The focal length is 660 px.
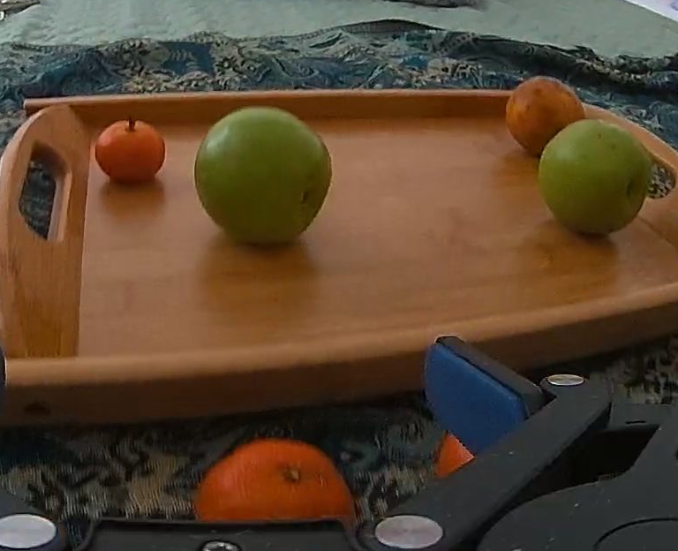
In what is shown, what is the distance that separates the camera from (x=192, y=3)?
2.538ft

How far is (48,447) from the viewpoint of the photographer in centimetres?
18.5

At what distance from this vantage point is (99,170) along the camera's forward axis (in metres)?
0.328

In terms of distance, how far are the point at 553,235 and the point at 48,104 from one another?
296mm

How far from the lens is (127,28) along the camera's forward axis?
0.619m

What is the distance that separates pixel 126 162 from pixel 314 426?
17.1 cm

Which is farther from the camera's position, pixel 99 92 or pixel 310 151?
pixel 99 92

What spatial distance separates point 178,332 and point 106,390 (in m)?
0.052

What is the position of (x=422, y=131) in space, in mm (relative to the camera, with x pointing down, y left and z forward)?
(-91, -55, 416)

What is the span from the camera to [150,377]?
7.34 inches

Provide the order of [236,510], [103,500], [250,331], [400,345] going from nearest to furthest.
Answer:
[236,510], [103,500], [400,345], [250,331]

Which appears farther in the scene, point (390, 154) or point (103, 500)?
point (390, 154)

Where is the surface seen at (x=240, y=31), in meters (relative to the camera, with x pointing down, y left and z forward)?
(-0.259, 0.101, 0.664)

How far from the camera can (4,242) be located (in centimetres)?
21.4

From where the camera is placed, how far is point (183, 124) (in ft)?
1.273

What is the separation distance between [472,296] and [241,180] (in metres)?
0.106

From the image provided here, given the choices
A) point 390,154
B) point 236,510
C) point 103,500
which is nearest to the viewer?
point 236,510

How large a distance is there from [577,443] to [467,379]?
0.120 feet

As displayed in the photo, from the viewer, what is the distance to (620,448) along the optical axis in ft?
0.300

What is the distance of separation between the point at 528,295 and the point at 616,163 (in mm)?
80

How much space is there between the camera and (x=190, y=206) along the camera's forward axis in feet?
1.008

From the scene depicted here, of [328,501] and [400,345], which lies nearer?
[328,501]

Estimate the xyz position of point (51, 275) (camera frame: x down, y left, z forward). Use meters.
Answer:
(0.002, 0.106, 0.229)
